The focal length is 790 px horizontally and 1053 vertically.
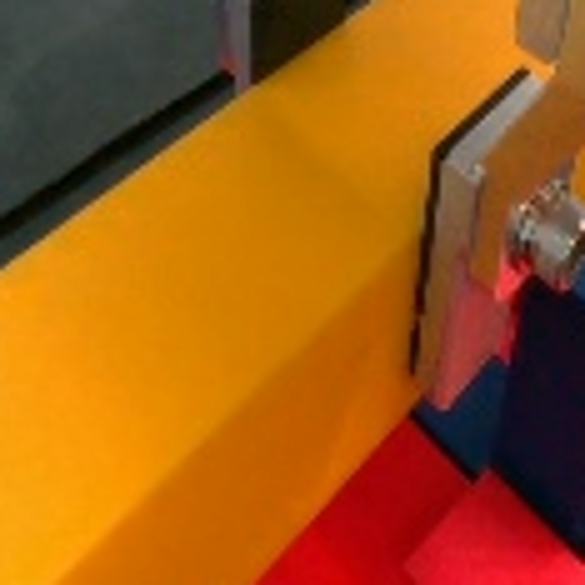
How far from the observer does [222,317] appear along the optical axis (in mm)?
108

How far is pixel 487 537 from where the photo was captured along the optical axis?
0.643ft

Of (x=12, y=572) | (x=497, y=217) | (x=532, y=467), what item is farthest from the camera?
(x=532, y=467)

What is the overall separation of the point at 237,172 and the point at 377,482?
11.3cm

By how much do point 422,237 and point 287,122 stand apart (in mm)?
27

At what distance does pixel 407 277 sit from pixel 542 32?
0.03 m

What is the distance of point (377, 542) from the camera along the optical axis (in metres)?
0.21

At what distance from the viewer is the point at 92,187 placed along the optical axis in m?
0.36

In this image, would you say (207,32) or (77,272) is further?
(207,32)

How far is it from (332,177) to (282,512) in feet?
0.13

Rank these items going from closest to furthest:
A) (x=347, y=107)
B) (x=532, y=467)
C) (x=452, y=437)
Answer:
(x=347, y=107) → (x=532, y=467) → (x=452, y=437)

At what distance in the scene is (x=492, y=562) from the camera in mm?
192

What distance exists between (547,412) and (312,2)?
0.09 metres

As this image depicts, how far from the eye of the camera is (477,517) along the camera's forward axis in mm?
199

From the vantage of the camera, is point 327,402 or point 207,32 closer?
point 327,402

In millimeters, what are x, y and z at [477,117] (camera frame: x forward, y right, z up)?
(116, 27, 19)

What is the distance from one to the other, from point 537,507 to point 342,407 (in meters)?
0.10

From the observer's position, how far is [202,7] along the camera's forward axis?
39.2cm

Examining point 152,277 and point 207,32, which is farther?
point 207,32

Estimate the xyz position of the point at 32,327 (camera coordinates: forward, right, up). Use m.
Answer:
(0.106, -0.035, -0.004)

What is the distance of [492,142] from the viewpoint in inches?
4.37

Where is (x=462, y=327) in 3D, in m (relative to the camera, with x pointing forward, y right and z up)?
(0.123, 0.027, -0.004)

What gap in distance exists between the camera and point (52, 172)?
13.91 inches
